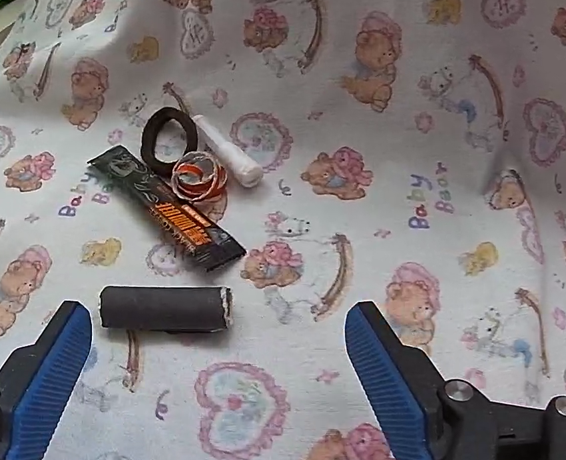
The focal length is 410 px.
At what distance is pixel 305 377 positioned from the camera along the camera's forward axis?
0.458 feet

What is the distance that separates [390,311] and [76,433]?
0.13 metres

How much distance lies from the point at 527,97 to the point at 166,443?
0.741ft

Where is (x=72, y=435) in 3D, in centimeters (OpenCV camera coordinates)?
(-7.1, 7.5, 11.8)

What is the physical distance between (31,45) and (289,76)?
203 millimetres

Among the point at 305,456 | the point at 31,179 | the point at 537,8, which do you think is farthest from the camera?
the point at 31,179

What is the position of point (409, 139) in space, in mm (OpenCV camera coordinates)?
(65, -44, 197)

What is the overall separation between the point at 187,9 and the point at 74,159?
0.11 meters

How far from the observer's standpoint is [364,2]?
172 millimetres

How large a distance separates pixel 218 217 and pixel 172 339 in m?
0.06

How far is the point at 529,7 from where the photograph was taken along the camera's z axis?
14.8 centimetres

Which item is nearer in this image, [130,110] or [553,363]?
[553,363]

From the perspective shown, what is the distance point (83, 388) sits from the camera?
0.425 feet

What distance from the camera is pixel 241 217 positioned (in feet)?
0.60

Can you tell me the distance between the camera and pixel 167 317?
14.2 centimetres

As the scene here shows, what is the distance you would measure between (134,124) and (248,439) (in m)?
0.17

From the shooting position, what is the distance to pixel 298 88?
7.80 inches

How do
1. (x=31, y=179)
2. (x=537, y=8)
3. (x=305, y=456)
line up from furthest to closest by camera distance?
1. (x=31, y=179)
2. (x=537, y=8)
3. (x=305, y=456)

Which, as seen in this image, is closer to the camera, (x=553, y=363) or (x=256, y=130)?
(x=553, y=363)

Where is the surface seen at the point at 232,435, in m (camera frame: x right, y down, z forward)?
(-0.015, 0.069, 0.125)

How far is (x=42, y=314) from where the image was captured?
14.6 cm

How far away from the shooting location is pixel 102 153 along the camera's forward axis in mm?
206
